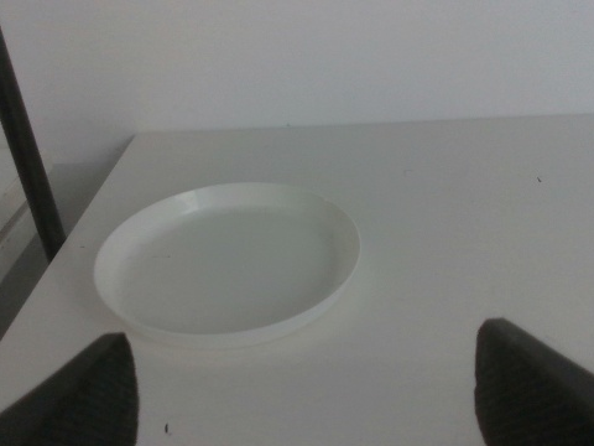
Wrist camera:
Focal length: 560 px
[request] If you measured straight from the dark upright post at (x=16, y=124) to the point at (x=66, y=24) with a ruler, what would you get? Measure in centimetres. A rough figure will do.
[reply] 20
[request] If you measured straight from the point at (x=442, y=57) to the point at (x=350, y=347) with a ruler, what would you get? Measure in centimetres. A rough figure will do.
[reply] 38
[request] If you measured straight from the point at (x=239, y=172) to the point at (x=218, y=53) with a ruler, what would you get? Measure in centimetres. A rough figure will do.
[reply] 14
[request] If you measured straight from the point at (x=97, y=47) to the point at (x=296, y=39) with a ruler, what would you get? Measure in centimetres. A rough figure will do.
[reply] 22
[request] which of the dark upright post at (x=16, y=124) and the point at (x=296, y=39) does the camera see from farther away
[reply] point at (x=296, y=39)
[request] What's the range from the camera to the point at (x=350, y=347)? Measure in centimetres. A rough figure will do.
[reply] 34
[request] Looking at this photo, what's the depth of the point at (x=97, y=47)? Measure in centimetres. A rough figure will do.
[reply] 61
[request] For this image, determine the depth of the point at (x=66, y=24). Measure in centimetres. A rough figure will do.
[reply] 60
